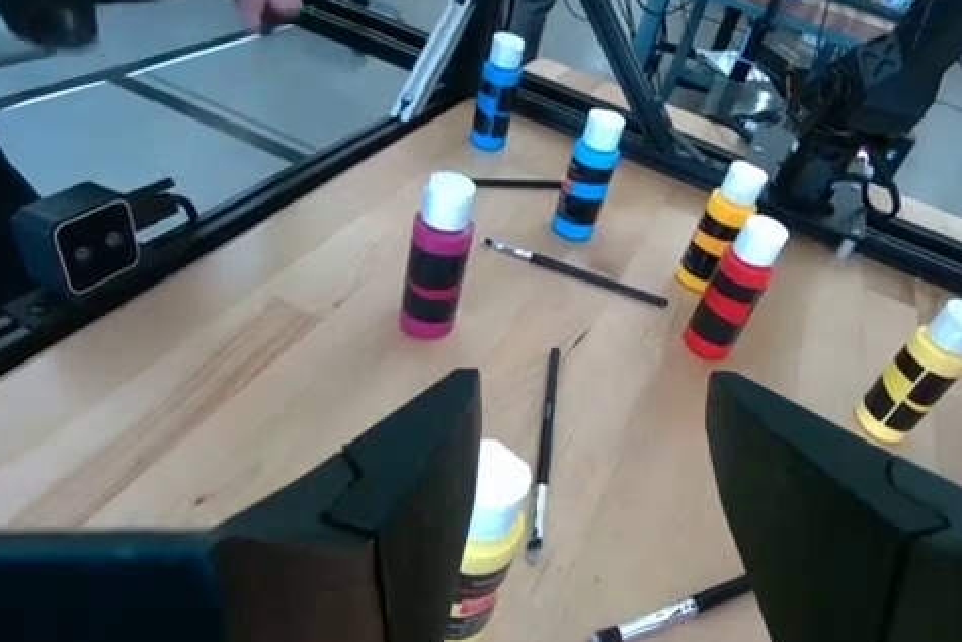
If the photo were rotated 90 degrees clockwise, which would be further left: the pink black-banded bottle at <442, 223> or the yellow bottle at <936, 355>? the yellow bottle
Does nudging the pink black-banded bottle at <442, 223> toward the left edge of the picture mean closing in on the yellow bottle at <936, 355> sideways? no
